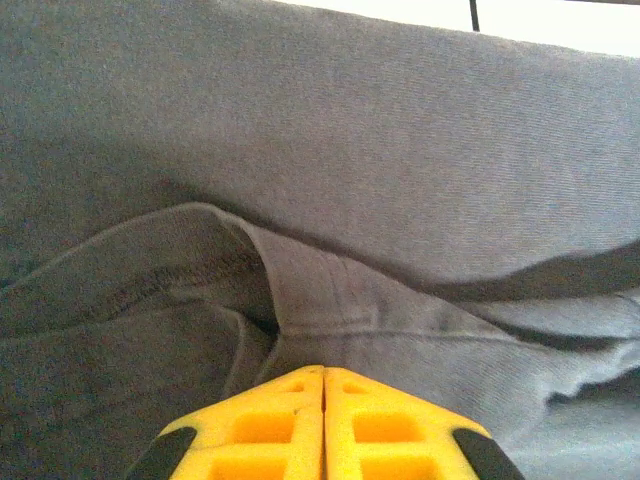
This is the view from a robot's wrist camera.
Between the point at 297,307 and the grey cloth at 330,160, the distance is 46 mm.
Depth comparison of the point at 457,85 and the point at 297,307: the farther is the point at 457,85.
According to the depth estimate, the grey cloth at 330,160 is 120 mm from the camera.
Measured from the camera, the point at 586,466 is 126 mm away.
